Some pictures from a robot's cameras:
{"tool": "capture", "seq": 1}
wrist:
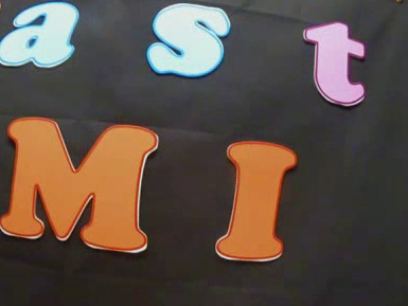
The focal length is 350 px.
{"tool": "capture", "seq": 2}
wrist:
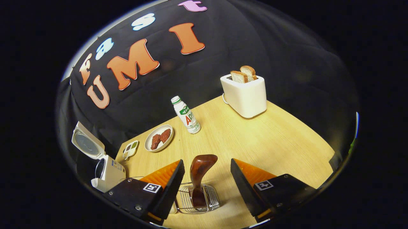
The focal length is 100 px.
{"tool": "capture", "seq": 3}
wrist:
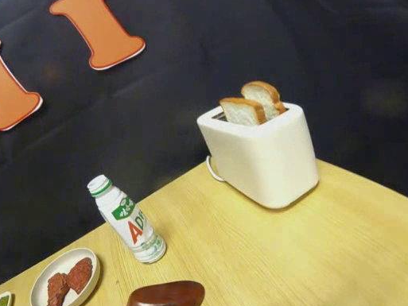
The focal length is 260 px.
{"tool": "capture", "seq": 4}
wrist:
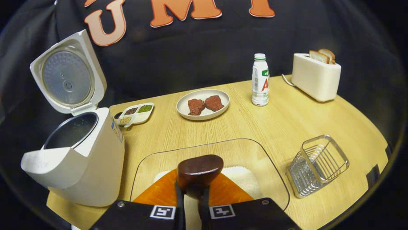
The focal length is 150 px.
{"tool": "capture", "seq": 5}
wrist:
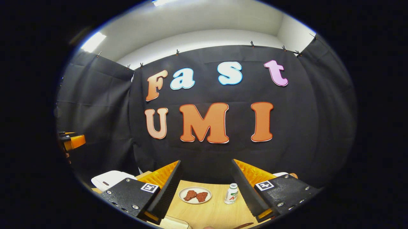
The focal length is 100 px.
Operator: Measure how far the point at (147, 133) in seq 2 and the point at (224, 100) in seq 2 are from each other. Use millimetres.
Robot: approximately 608mm
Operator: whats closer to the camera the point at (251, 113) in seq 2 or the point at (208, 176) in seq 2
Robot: the point at (208, 176) in seq 2
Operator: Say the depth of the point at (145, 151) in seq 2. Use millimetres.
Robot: approximately 491mm
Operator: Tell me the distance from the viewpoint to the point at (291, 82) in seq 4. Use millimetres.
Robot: approximately 590mm
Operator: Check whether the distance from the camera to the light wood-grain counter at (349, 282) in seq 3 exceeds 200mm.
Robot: yes
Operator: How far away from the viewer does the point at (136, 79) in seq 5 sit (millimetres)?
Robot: approximately 1005mm
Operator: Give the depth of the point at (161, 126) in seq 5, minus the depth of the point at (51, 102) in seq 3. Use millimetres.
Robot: 266mm
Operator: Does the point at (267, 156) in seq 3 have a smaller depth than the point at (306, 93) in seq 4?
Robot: yes
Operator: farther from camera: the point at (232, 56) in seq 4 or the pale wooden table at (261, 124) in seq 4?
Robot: the point at (232, 56) in seq 4
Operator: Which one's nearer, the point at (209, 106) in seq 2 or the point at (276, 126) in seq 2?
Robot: the point at (276, 126) in seq 2
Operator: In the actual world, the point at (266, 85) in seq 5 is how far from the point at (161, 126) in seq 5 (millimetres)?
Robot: approximately 936mm
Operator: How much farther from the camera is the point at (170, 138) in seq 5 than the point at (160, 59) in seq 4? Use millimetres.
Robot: 117mm
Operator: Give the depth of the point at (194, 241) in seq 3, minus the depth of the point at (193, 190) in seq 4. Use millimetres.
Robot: 331mm
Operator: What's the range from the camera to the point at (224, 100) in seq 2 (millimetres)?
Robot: approximately 597mm
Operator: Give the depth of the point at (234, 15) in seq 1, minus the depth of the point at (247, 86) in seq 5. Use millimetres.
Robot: 180mm
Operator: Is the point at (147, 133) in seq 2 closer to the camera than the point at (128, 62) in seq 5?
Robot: yes
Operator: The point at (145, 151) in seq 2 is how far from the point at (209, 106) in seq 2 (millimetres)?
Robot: approximately 501mm
